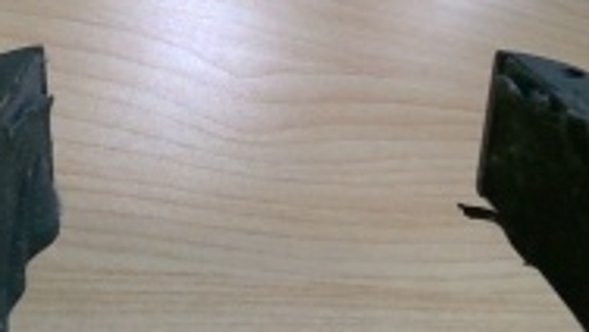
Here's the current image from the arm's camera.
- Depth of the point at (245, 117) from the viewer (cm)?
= 19.8
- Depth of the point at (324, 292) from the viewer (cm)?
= 16.5
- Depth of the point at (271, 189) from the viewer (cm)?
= 18.2
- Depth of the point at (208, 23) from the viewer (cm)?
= 22.5
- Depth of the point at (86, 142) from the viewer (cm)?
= 16.3
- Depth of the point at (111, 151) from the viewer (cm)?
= 16.6
